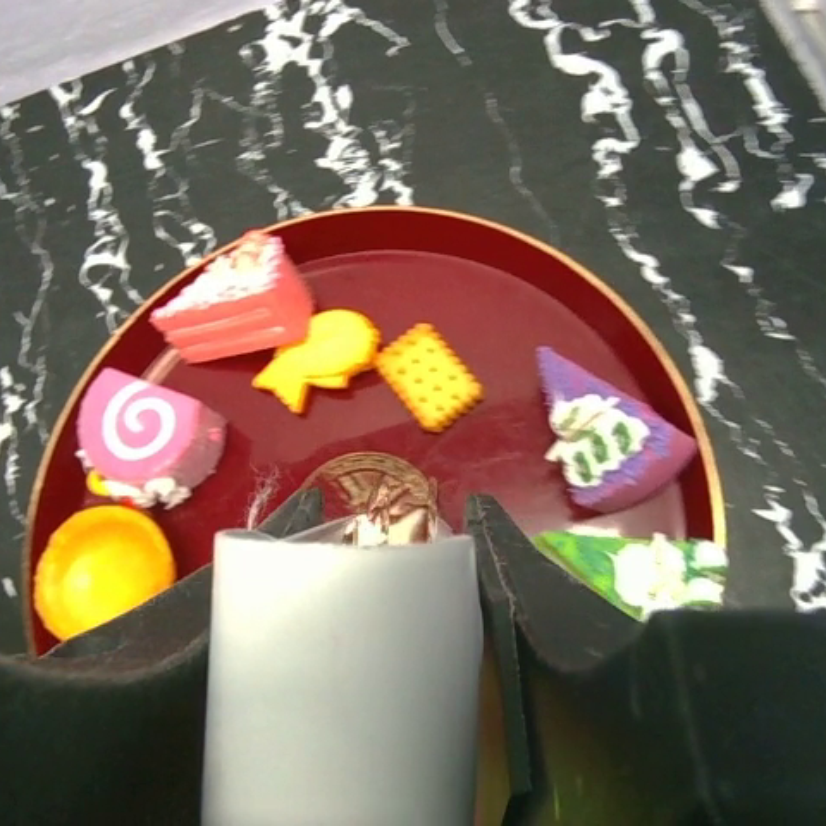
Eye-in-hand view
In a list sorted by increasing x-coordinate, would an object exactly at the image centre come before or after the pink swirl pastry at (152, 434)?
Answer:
after
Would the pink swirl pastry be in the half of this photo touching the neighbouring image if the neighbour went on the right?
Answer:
no
